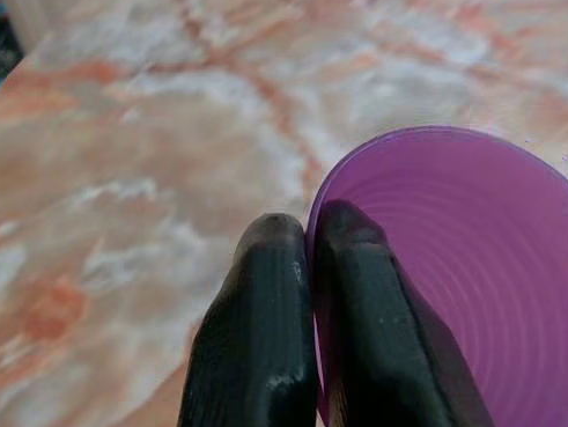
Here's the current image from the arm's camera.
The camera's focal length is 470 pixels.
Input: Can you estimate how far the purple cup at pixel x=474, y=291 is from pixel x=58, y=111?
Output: 392 mm
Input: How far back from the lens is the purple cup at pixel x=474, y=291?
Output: 129 mm
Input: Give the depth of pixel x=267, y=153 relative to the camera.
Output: 368 mm
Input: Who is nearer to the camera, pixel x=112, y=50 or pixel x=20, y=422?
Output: Pixel x=20, y=422
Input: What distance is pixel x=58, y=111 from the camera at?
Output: 407 mm
